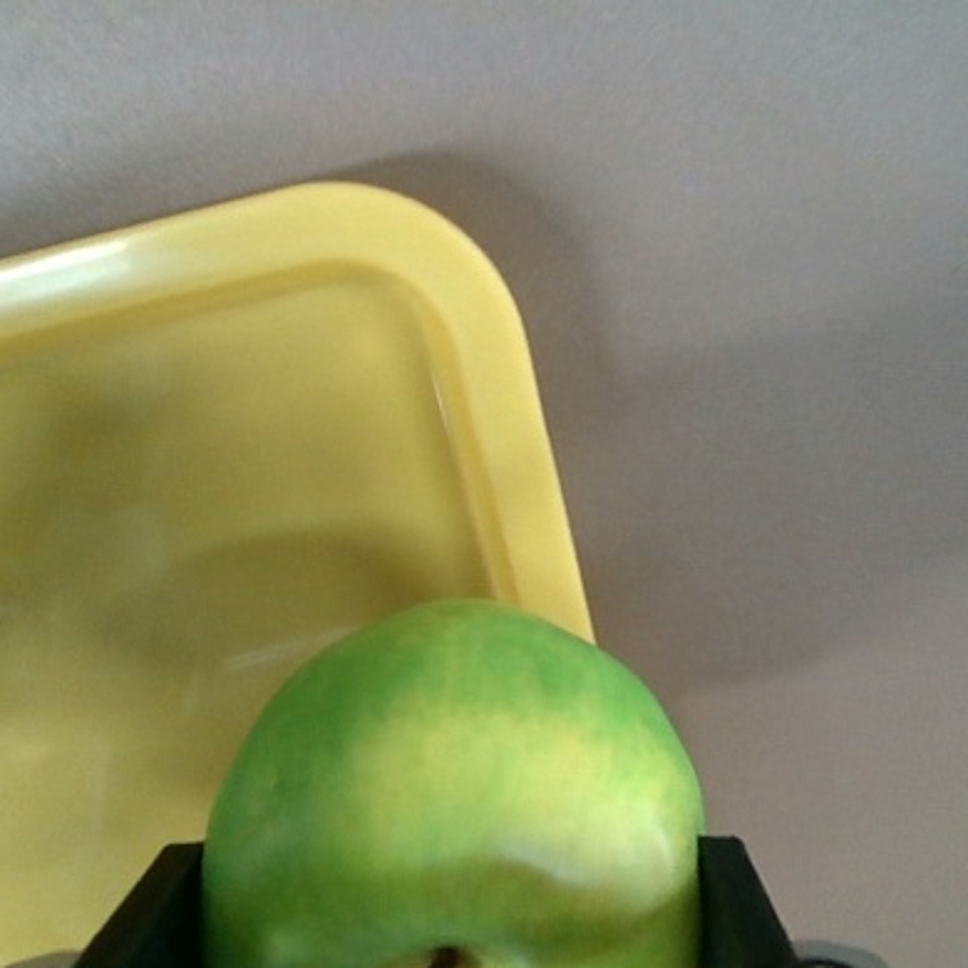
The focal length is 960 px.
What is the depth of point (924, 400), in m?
0.222
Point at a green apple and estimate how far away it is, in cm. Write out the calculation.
Location: (457, 820)
Edges: (204, 856), (696, 856)
Size in pixels = 696 - 204 = 492 px
Real size ~ 7.1 cm
Distance from the camera = focal length * real size / size in pixels = 960 * 7.1 / 492 = 13.9 cm
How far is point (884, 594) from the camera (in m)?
0.246
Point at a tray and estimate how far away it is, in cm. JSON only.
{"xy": [50, 502], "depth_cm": 21.7}
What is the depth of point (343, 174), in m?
0.201
